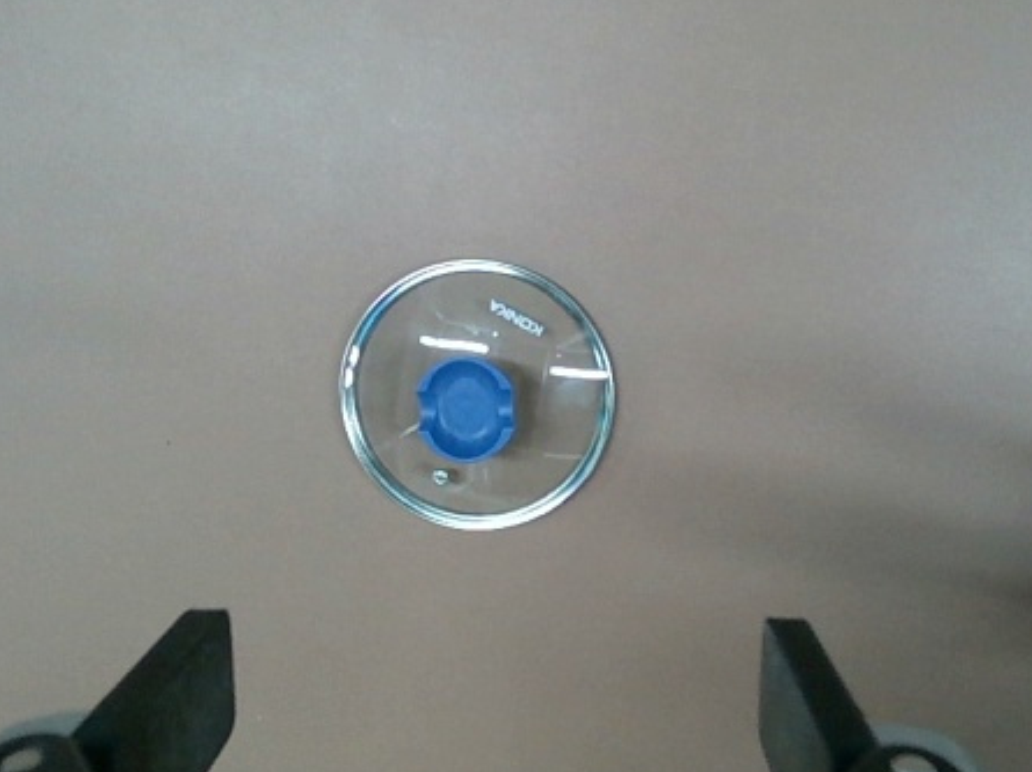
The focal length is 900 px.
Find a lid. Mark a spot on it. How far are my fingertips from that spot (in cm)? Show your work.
Where the fingertips would meet: pixel (498, 669), depth ~ 16.4 cm
Lid: pixel (478, 379), depth ~ 51.8 cm
Forward = object depth - fingertip depth = 51.8 - 16.4 = 35.4 cm
Right of the fingertips ~ -3.3 cm
Down from the fingertips ~ -3.4 cm
Straight-line distance = sqrt(forward**2 + right**2 + down**2) = sqrt(35.4**2 + (-3.3)**2 + (-3.4)**2) = 35.7 cm
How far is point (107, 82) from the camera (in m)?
0.564
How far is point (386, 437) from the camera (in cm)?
57.9
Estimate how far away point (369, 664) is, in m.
0.598
